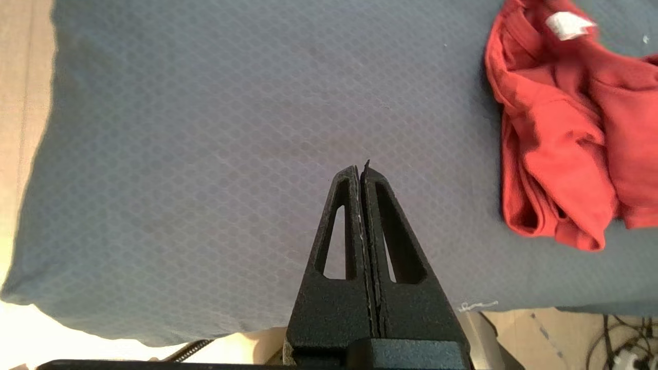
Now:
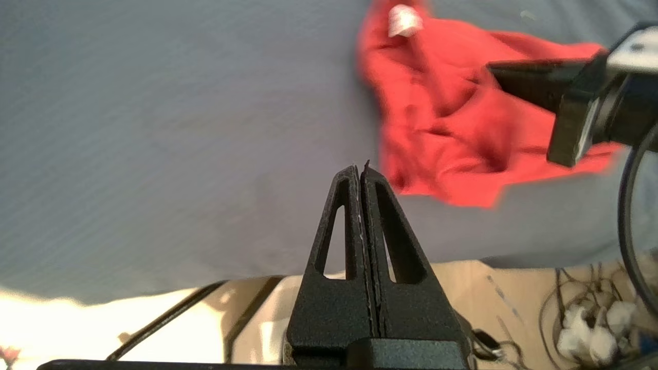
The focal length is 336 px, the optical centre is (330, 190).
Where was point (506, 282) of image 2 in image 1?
[551, 322]
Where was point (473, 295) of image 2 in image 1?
[516, 334]
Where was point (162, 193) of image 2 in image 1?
[271, 225]
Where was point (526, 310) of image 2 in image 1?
[572, 354]
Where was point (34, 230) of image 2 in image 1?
[128, 261]
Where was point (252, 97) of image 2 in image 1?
[371, 119]
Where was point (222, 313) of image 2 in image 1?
[255, 342]
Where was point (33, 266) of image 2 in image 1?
[120, 302]
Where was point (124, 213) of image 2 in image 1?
[228, 245]
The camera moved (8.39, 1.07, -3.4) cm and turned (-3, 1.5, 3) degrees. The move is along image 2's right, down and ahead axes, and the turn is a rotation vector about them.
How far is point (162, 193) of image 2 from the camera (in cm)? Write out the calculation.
Same point in image 1: (271, 225)
Lens distortion: small
Corrected for the turn = (271, 225) rotated by (3, -1.5, -3) degrees = (264, 211)
Disparity in x = 264 − 162 = 102 px
Pixels from centre = 264 − 330 = -66 px
Depth = (focal length × move right − pixels from centre × move ahead) / disparity = (336 × 8.39 − (-66) × (-3.4)) / 102 = (2819.04 − 224.4) / 102 = 2594.64 / 102 = 25.4 cm
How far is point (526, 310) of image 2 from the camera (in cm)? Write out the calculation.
Same point in image 1: (572, 354)
Lens distortion: small
Corrected for the turn = (572, 354) rotated by (3, -1.5, -3) degrees = (561, 318)
Disparity in x = 561 − 526 = 35 px
Pixels from centre = 561 − 330 = 231 px
Depth = (focal length × move right − pixels from centre × move ahead) / disparity = (336 × 8.39 − 231 × (-3.4)) / 35 = (2819.04 − (-785.4)) / 35 = 3604.44 / 35 = 103.0 cm
